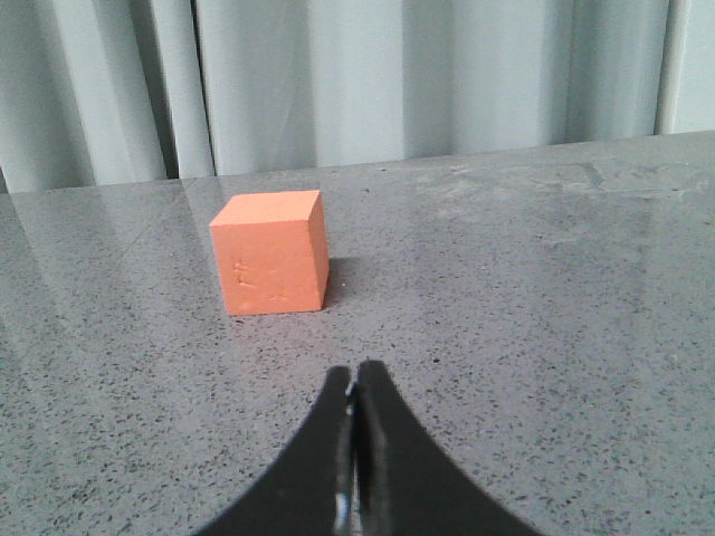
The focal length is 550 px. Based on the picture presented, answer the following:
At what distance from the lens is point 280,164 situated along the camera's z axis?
675mm

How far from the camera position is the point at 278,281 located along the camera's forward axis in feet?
1.100

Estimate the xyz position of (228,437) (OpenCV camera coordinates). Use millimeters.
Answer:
(-56, 81, 246)

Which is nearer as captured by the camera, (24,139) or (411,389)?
(411,389)

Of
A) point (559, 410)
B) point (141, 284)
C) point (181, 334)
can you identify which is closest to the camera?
point (559, 410)

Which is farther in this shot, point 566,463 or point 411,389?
point 411,389

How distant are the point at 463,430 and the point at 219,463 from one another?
104 millimetres

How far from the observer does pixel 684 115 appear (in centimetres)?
63.6

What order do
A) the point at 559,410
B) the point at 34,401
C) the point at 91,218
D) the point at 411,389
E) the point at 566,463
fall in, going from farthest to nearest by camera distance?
1. the point at 91,218
2. the point at 34,401
3. the point at 411,389
4. the point at 559,410
5. the point at 566,463

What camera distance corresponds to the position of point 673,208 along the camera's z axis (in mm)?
443

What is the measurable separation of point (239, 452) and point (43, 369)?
149 millimetres

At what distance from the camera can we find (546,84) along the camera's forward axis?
2.065 ft

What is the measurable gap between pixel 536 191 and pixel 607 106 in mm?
221

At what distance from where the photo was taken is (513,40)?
61.2cm

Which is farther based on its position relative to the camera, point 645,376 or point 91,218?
point 91,218

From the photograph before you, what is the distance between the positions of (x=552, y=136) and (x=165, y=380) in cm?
53.8

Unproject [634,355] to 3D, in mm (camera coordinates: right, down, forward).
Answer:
(138, 50, 273)

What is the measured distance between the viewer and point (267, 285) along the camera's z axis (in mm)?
336

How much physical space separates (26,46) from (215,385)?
0.552 metres

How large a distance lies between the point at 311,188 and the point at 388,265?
222 millimetres

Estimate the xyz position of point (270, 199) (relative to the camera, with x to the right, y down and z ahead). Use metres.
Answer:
(-0.054, -0.036, 0.359)

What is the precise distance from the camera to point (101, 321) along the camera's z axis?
35.8 centimetres

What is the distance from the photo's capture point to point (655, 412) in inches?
9.31
